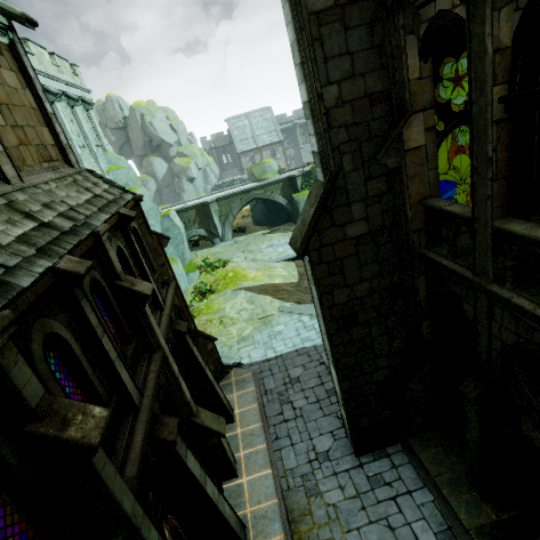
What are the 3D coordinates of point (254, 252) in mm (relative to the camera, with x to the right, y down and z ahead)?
(-1486, -1516, 34470)

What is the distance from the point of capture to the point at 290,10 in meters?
7.55

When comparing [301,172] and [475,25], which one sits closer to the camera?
[475,25]

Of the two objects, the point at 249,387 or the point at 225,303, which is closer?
the point at 249,387

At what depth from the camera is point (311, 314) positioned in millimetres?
21188

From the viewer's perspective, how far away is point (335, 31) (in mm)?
7627

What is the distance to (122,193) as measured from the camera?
43.2 feet

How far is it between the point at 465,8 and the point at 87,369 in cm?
907

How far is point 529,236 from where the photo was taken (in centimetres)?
582

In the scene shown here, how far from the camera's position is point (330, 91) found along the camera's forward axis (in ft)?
26.2

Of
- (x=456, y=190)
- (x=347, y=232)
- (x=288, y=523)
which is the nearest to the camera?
(x=347, y=232)

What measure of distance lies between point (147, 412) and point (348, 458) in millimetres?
7518

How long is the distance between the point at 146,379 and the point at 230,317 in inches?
562

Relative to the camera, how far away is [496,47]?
562cm

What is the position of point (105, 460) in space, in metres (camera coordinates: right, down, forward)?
(-2.47, 2.87, 5.35)

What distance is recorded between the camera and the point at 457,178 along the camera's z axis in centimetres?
3749

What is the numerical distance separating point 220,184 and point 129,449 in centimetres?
6274

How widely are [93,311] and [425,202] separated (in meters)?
7.68

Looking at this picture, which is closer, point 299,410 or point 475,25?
point 475,25

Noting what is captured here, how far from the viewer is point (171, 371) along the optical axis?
1036cm

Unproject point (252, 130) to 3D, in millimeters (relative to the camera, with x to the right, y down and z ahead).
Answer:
(-3085, -25173, 68604)

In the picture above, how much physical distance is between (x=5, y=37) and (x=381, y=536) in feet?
56.6

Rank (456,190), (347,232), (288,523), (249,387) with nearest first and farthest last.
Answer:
(347,232)
(288,523)
(249,387)
(456,190)
